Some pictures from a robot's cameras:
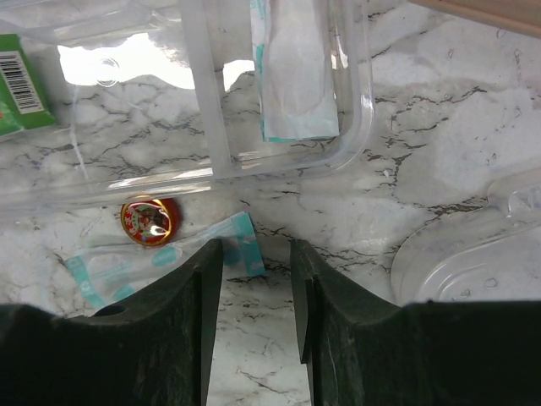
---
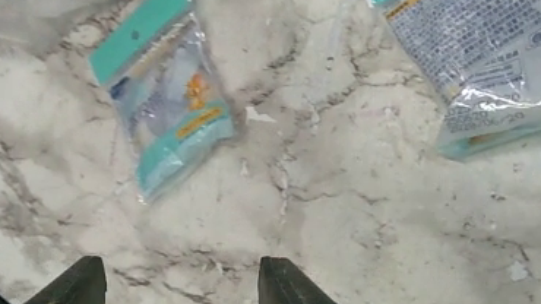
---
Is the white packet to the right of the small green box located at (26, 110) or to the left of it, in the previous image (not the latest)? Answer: right
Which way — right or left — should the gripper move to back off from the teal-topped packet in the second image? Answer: right
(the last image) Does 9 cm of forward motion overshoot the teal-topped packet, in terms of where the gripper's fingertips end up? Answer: no
